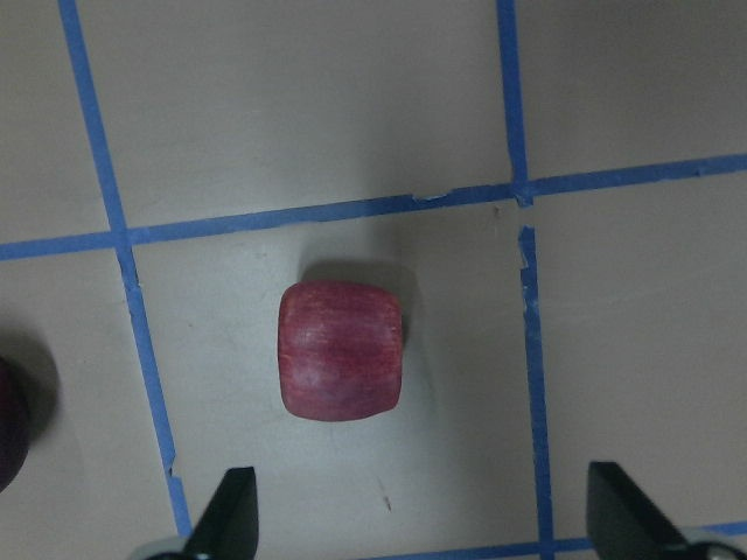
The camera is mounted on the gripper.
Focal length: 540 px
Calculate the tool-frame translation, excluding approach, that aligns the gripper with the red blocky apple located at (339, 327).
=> Shift it 3.2 cm left and 2.2 cm up.
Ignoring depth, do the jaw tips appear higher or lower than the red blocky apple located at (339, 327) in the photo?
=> In the photo, the jaw tips appear lower than the red blocky apple located at (339, 327).
